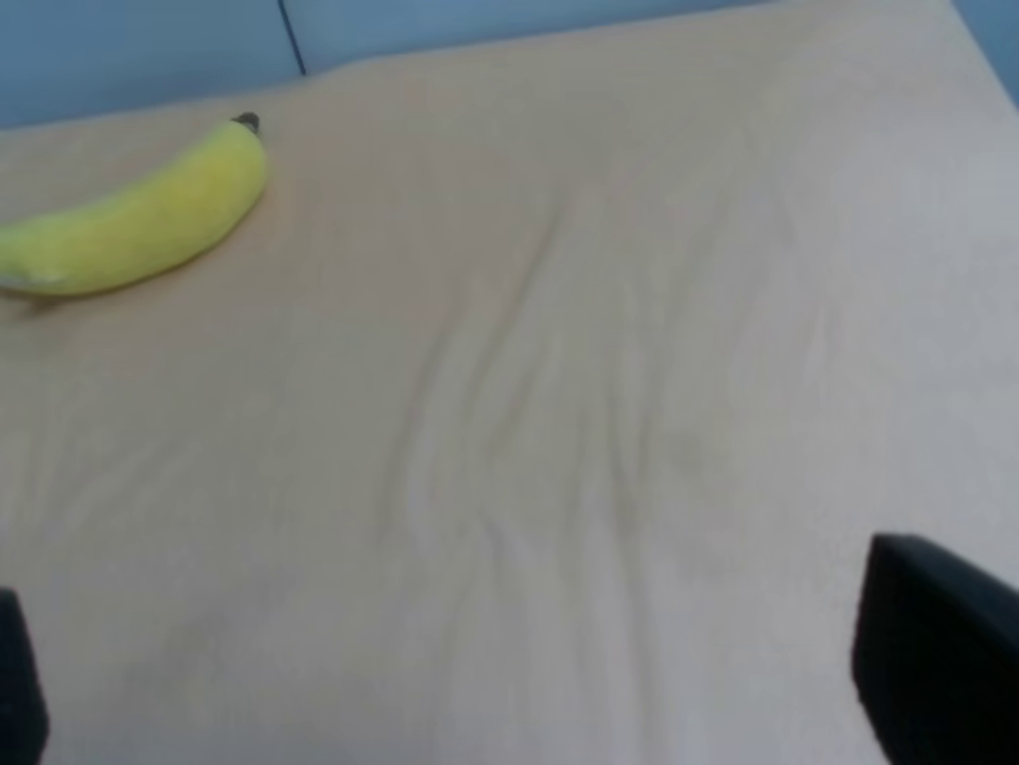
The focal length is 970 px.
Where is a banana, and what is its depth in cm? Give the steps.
Position in the image: (134, 223)
Edges: (123, 190), (161, 272)
Span in the image = √((161 - 123)² + (272 - 190)²) = 90 px
True span ≈ 4.6 cm
Distance from the camera = focal length × true span / span in the image = 970 × 4.6 / 90 = 49.6 cm
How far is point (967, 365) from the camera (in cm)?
44.4
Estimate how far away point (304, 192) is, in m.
0.572
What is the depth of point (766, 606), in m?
0.389
